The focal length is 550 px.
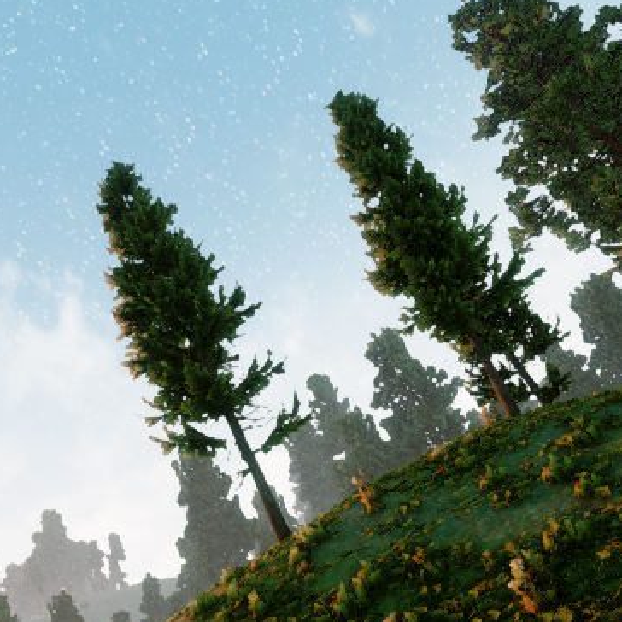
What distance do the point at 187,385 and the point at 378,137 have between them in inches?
553

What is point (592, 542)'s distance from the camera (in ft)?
25.2

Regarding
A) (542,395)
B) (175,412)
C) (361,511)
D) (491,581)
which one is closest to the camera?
(491,581)

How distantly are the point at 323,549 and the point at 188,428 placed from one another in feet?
24.1

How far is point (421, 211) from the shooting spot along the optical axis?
70.8ft

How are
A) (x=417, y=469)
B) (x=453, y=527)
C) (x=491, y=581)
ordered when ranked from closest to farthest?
(x=491, y=581)
(x=453, y=527)
(x=417, y=469)

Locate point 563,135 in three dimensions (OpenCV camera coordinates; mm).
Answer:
(24096, -16276, 59035)

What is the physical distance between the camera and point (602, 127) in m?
57.5

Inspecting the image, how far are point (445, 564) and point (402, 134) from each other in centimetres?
1952

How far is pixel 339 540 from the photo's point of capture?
11793mm

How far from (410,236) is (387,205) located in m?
1.97

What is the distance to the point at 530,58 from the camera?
2833 inches

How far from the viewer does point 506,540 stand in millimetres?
9048

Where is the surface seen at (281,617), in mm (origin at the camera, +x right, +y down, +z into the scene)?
(-566, 5863, 9638)

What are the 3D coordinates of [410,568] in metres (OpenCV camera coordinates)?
(1.76, 4.57, 9.26)

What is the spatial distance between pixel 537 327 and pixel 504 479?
16.9 m

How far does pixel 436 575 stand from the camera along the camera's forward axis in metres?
8.74

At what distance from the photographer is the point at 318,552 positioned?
38.3ft

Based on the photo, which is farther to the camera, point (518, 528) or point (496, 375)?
point (496, 375)

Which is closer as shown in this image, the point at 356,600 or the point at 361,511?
the point at 356,600

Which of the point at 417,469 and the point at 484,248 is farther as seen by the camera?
the point at 484,248

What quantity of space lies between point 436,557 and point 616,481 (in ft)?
10.4

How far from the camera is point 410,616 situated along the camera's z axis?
7.73m
